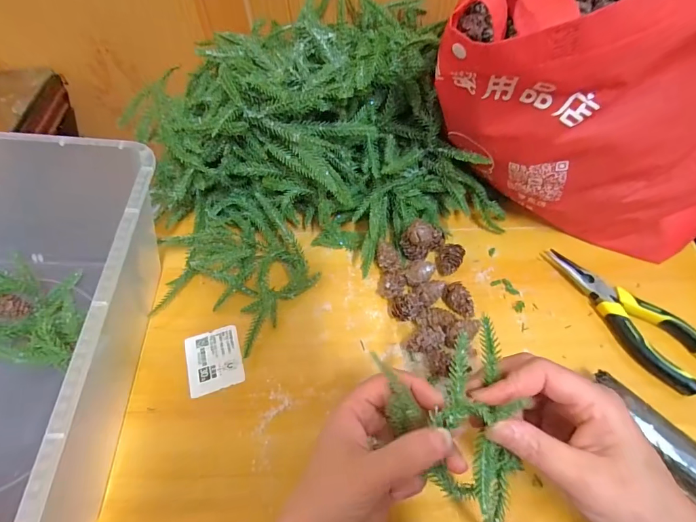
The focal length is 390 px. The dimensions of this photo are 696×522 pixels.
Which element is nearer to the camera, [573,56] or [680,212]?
[573,56]

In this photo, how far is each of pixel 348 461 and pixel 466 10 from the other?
0.992 feet

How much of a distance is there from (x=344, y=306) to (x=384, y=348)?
5.8cm

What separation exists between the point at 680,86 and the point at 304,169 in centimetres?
31.2

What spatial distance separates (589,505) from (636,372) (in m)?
0.204

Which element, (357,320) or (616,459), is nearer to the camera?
(616,459)

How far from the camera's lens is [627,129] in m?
0.307

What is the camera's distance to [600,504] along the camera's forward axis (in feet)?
0.639

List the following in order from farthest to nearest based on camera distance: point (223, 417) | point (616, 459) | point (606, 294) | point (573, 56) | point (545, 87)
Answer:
point (606, 294)
point (223, 417)
point (545, 87)
point (573, 56)
point (616, 459)

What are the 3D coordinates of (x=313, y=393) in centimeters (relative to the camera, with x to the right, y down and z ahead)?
(-3.0, 11.6, 33.8)

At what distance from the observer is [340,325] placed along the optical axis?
1.219 ft

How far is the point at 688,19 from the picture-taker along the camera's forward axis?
271 mm

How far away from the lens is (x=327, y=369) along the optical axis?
1.148 ft

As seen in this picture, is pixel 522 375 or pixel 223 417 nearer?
pixel 522 375

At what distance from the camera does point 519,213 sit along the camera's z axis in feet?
1.446

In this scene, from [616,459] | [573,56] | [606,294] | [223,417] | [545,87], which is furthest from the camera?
[606,294]

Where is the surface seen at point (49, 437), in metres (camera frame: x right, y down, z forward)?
(-0.150, 0.089, 0.194)

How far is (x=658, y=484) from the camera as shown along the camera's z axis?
0.636ft

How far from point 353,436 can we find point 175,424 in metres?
0.180

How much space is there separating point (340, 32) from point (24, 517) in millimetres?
421

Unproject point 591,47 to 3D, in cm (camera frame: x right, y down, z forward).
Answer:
(16.2, -14.3, 25.7)

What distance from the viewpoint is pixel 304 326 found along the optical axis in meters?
0.370

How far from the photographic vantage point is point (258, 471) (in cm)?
30.3
